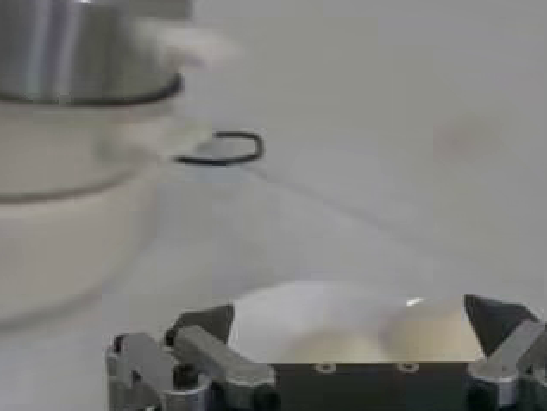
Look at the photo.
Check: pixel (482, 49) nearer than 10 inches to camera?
No.

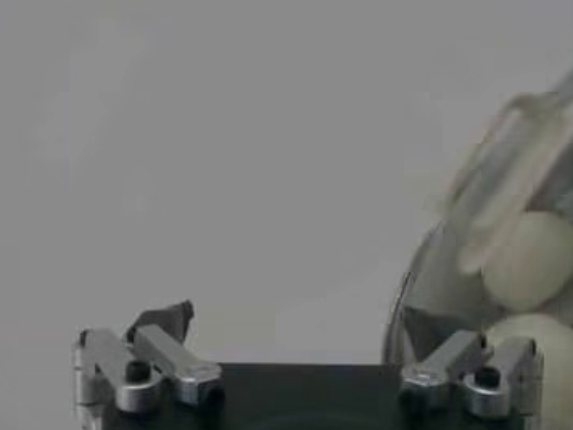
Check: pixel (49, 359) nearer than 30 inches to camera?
Yes.

